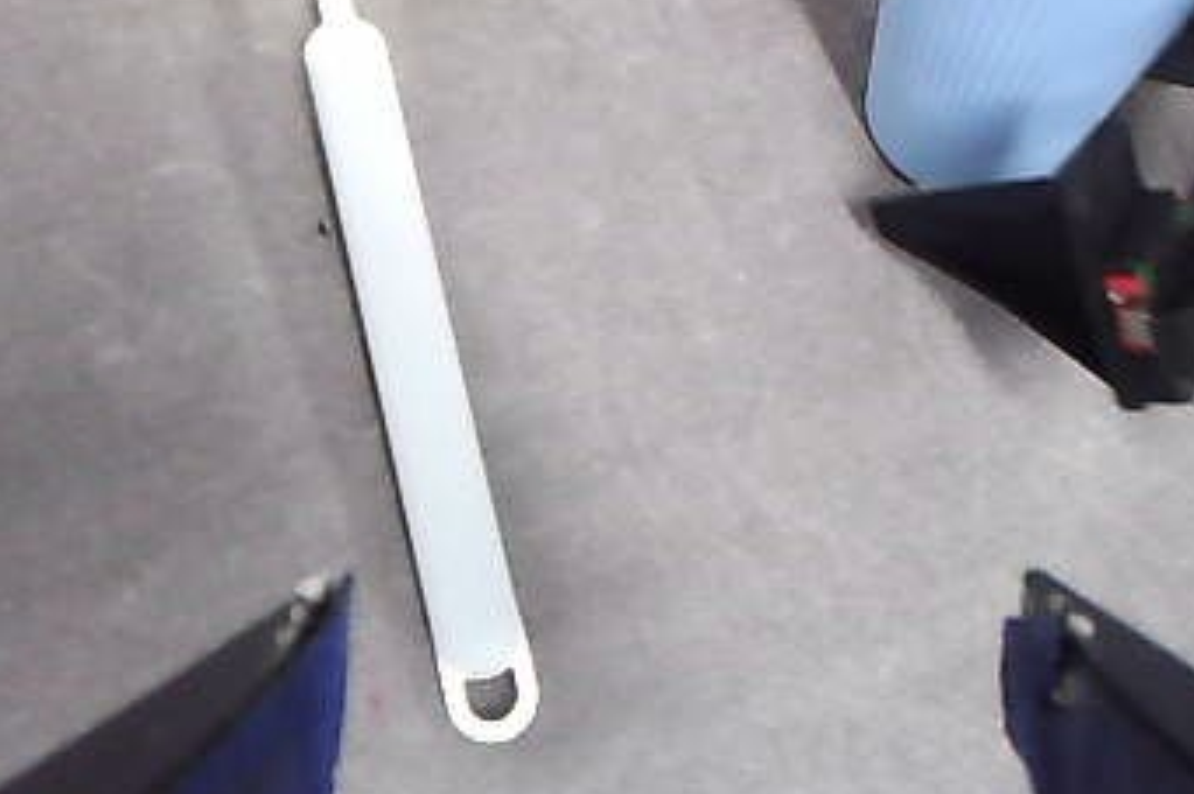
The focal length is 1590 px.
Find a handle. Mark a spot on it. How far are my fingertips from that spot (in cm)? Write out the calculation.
Where the fingertips would meet: at (680, 631), depth ≈ 13.3 cm
Handle: at (488, 676), depth ≈ 33.6 cm
Ahead = object depth - fingertip depth = 33.6 - 13.3 = 20.3 cm
Right of the fingertips ≈ -4.1 cm
Down from the fingertips ≈ 5.1 cm
Distance = sqrt(ahead^2 + right^2 + down^2) = sqrt(20.3^2 + (-4.1)^2 + 5.1^2) = 21.3 cm
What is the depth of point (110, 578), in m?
0.324
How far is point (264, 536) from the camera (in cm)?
33.7
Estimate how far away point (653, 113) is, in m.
0.414
